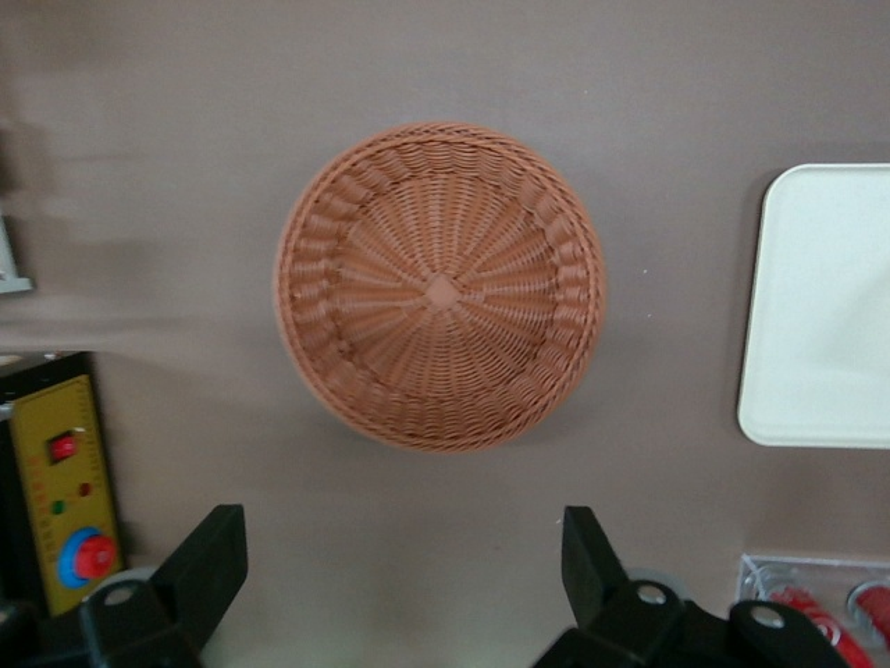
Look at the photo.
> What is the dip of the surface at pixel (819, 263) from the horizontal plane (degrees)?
1°
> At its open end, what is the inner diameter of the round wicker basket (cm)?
27.5cm
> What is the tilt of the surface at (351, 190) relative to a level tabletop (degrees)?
52°
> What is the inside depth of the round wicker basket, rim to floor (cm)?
4.9cm
